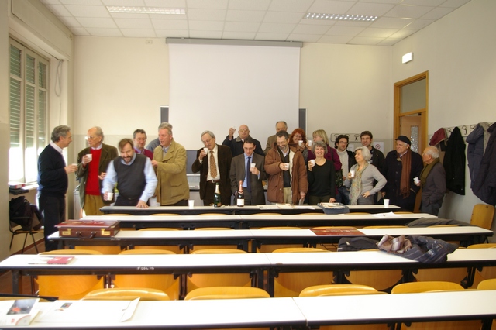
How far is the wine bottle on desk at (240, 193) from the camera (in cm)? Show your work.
Opposite edges: (240, 180), (240, 206)
True size ≈ 30.6 cm
Apparent size = 206 - 180 = 26 px
Focal length ≈ 370 px
Distance from the camera = focal length · true size / apparent size = 370 · 30.6 / 26 = 435.5 cm
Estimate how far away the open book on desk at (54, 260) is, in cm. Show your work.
Opposite edges: (30, 260), (73, 260)
True size ≈ 26.9 cm
Apparent size = 73 - 30 = 43 px
Distance from the camera = focal length · true size / apparent size = 370 · 26.9 / 43 = 231.5 cm
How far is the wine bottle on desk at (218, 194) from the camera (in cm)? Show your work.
Opposite edges: (216, 182), (218, 206)
True size ≈ 29.8 cm
Apparent size = √((218 - 216)² + (206 - 182)²) = 24 px
Distance from the camera = focal length · true size / apparent size = 370 · 29.8 / 24 = 459.4 cm
